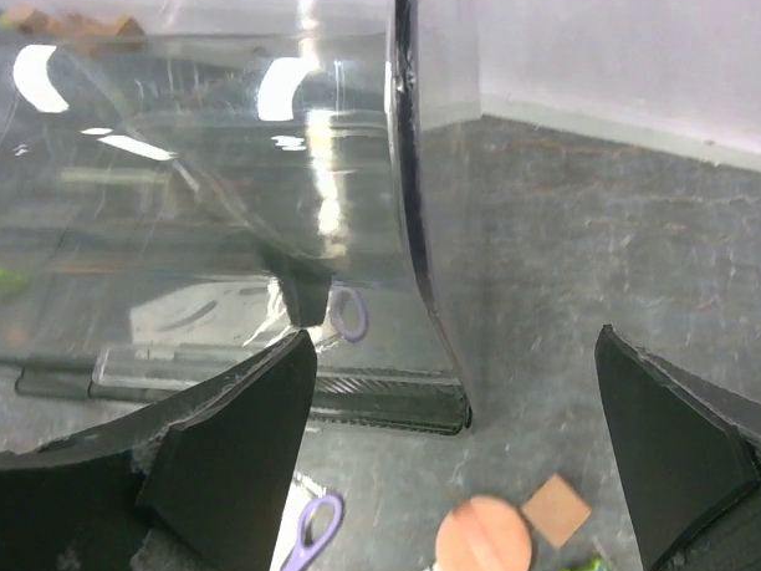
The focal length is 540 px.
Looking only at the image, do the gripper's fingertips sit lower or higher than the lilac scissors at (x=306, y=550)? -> Higher
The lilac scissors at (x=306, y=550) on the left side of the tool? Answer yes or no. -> Yes
